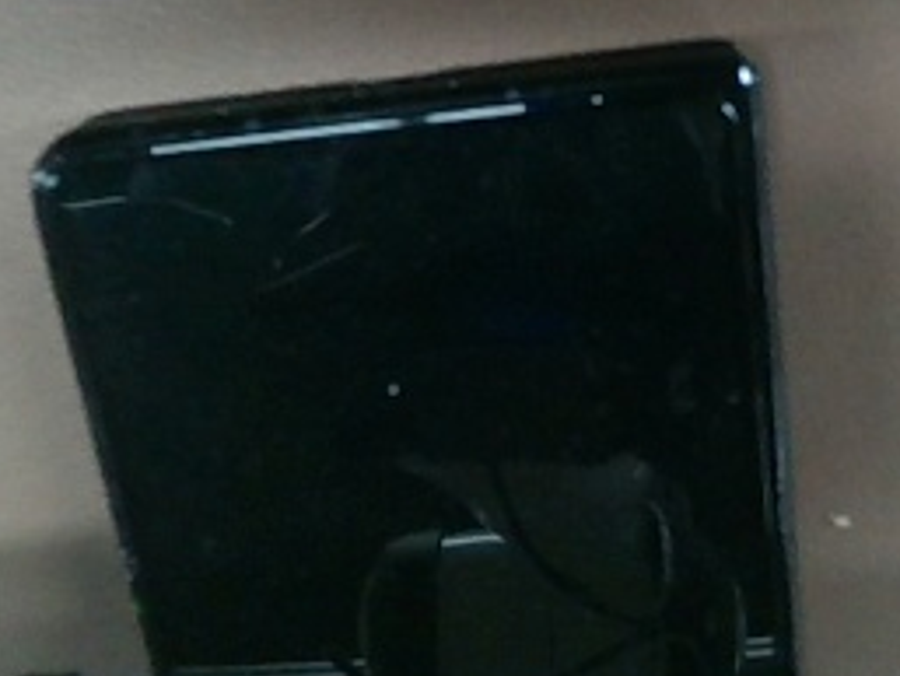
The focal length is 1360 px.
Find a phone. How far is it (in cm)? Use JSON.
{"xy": [421, 341], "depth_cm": 13.2}
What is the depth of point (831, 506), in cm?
15.6
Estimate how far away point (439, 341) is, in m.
0.132
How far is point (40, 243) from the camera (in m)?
0.143
